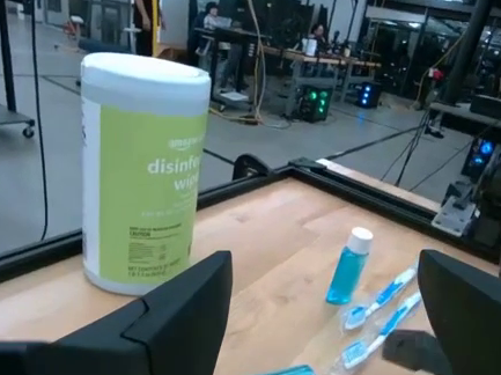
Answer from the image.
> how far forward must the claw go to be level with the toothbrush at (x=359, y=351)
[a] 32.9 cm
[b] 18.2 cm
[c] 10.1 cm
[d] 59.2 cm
[b]
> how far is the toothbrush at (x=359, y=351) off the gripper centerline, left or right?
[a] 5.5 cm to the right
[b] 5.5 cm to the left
[a]
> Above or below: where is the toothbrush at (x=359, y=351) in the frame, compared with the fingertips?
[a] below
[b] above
[a]
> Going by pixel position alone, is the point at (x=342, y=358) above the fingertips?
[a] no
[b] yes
[a]
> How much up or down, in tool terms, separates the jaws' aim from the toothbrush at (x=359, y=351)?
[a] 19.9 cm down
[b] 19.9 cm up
[a]
